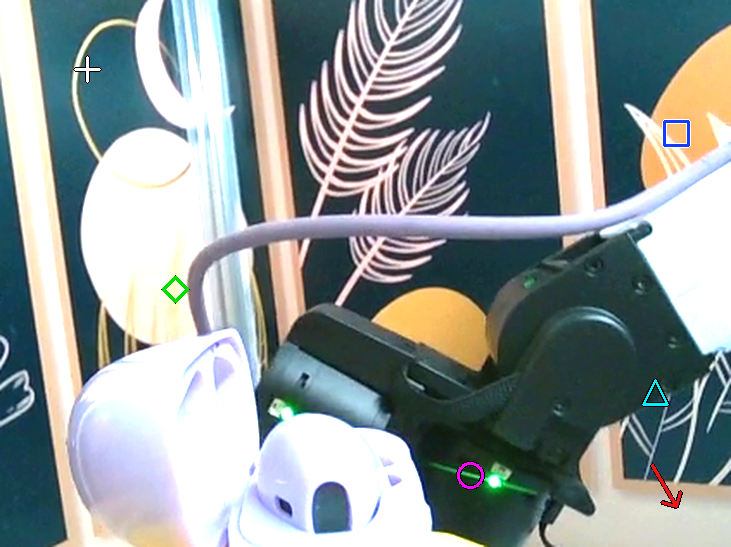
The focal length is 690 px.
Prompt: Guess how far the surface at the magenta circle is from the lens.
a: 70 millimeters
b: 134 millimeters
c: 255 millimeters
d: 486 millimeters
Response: c: 255 millimeters

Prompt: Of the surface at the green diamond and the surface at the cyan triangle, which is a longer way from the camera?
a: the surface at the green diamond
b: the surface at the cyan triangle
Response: a: the surface at the green diamond

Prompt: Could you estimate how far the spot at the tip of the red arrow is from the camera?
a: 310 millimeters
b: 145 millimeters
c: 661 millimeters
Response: c: 661 millimeters

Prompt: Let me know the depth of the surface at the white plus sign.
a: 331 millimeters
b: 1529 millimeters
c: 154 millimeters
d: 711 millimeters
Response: d: 711 millimeters

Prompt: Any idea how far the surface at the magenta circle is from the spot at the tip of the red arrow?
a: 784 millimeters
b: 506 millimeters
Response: b: 506 millimeters

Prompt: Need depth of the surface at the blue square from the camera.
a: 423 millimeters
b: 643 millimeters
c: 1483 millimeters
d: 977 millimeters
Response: b: 643 millimeters

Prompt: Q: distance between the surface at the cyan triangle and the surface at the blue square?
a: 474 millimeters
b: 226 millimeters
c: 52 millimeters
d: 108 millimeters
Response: a: 474 millimeters

